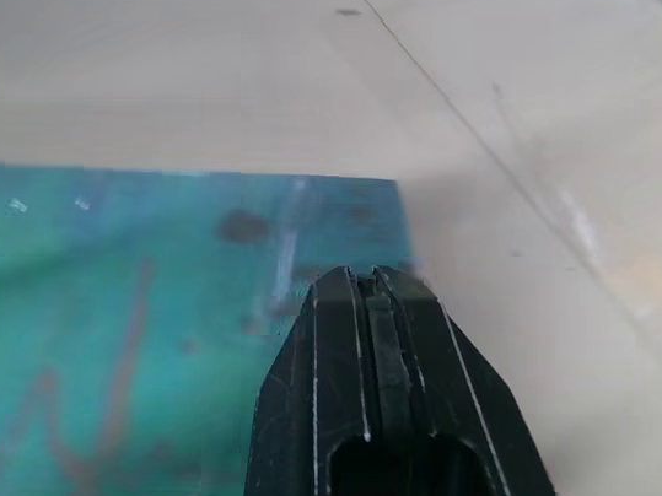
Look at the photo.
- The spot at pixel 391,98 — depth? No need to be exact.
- Along the camera's viewing axis, the spot at pixel 391,98 is 7 in out.
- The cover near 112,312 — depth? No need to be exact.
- Along the camera's viewing axis, the cover near 112,312 is 4 in out.
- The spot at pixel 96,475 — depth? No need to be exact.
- Along the camera's viewing axis, the spot at pixel 96,475 is 3 in out.
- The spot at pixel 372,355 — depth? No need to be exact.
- Along the camera's viewing axis, the spot at pixel 372,355 is 3 in out.
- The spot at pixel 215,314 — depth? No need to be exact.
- Along the camera's viewing axis, the spot at pixel 215,314 is 4 in out.
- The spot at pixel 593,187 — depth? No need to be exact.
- Along the camera's viewing axis, the spot at pixel 593,187 is 7 in out.
